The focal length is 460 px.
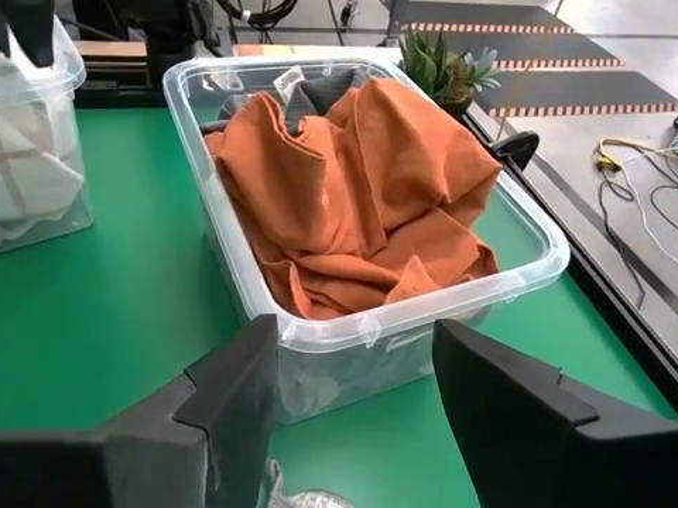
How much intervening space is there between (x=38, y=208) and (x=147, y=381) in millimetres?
168

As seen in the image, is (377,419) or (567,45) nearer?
(377,419)

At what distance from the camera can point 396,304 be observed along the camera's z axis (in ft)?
0.70

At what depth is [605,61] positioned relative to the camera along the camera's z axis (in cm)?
327.5

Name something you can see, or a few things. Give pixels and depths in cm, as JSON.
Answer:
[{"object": "rust orange towel", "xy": [351, 184], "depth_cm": 30.3}]

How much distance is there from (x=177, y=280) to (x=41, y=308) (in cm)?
10.4

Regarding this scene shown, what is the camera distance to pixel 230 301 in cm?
37.8

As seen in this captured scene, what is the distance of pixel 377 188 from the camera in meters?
0.30

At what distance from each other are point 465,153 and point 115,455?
28.6 cm

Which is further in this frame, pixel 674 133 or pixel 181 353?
pixel 674 133

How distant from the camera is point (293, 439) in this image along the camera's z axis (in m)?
0.31

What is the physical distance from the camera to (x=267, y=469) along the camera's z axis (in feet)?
0.95

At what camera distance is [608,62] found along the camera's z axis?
3266 mm

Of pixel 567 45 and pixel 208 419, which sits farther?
pixel 567 45

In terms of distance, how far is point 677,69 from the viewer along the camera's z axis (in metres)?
3.28

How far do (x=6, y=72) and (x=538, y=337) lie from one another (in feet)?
1.47

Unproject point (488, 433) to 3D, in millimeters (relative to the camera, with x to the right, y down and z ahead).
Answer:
(25, 31, 79)

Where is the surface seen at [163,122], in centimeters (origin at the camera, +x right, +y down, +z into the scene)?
(-21.0, -15.8, 53.3)
